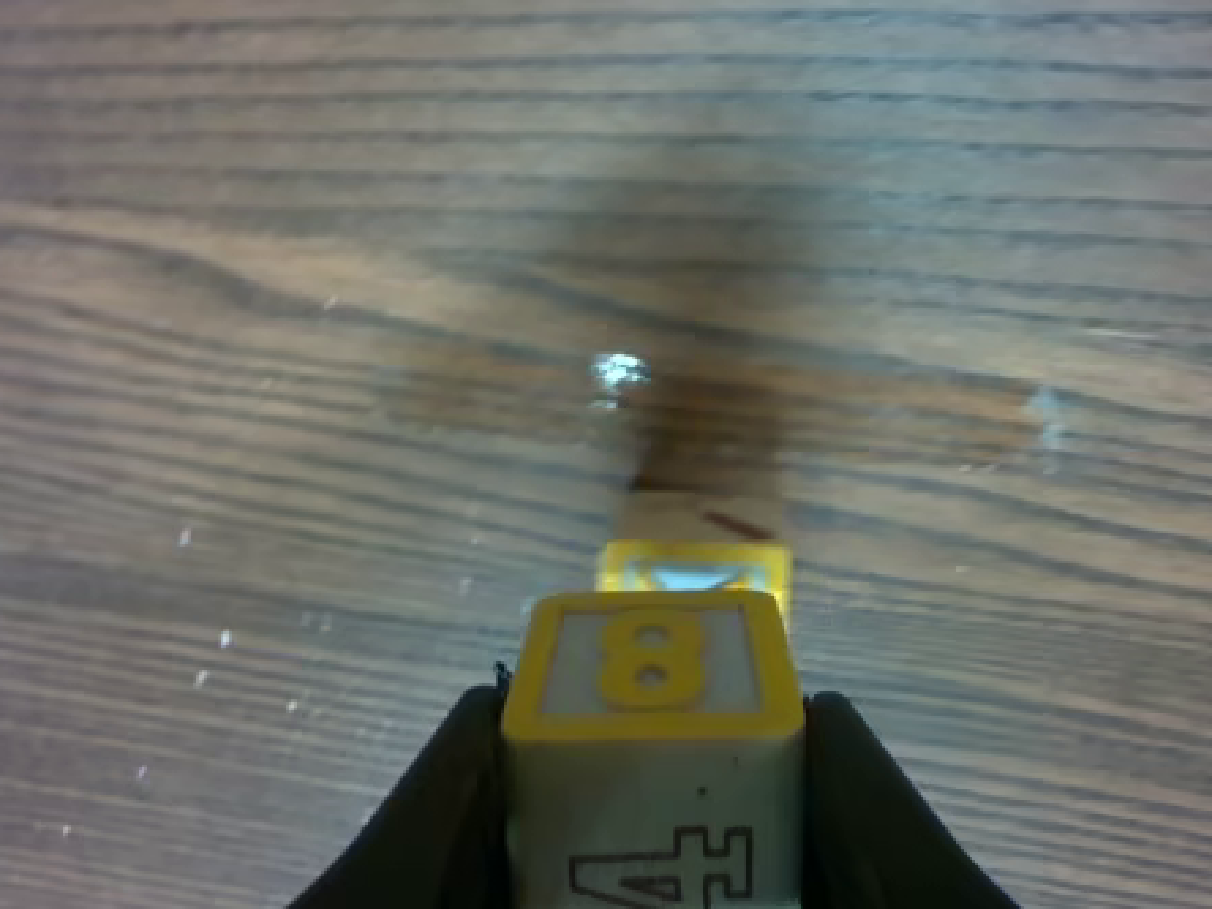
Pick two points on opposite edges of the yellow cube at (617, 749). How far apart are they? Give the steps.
Actual size ≈ 2.6 cm
Edges: (507, 749), (802, 749)
Size in pixels = 802 - 507 = 295 px
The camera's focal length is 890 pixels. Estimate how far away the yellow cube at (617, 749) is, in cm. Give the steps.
Depth = focal length * actual size / size in pixels = 890 * 2.6 / 295 = 7.8 cm
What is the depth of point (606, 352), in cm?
16.8
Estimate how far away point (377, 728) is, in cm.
18.4
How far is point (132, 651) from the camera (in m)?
0.185
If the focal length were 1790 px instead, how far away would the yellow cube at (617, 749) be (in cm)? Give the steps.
Depth = focal length * actual size / size in pixels = 1790 * 2.6 / 295 = 15.8 cm
